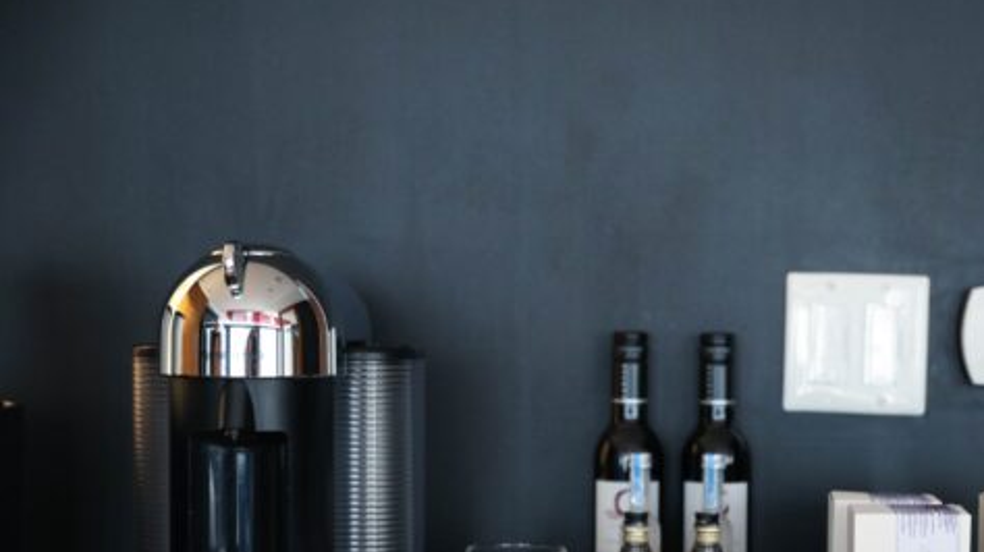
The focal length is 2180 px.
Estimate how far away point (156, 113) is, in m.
1.836
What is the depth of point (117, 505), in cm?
185.4
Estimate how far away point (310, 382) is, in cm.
154.2
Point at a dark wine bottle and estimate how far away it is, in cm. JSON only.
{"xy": [615, 463], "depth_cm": 178.9}
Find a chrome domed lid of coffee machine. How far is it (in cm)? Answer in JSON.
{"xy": [248, 318], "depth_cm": 148.6}
